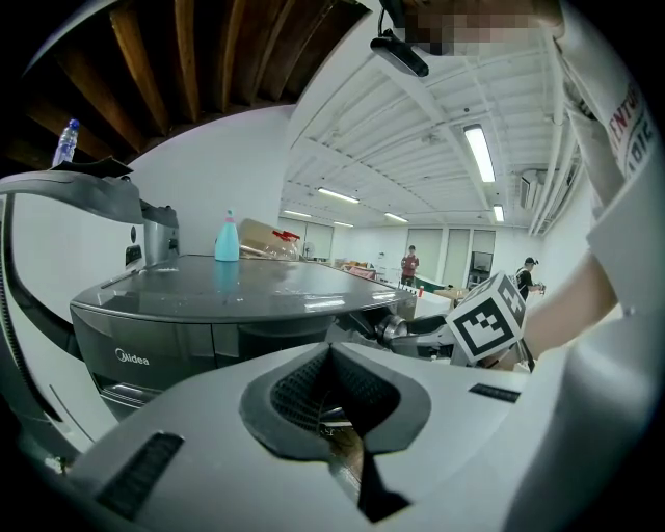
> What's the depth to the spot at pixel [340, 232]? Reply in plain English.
The spot at pixel [340, 232] sits about 5.66 meters away.
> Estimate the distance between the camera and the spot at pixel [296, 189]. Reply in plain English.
It's 4.24 meters away.
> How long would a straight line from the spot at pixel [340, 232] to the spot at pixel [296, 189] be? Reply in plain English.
Roughly 2.18 meters in a straight line.
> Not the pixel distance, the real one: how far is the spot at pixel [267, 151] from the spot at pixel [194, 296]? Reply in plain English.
1.81 meters or so.
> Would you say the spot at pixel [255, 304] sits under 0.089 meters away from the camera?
Nope.
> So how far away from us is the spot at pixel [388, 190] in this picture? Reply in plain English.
I'd estimate 3.47 meters.
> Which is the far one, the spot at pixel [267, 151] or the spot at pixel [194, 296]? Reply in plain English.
The more distant is the spot at pixel [267, 151].
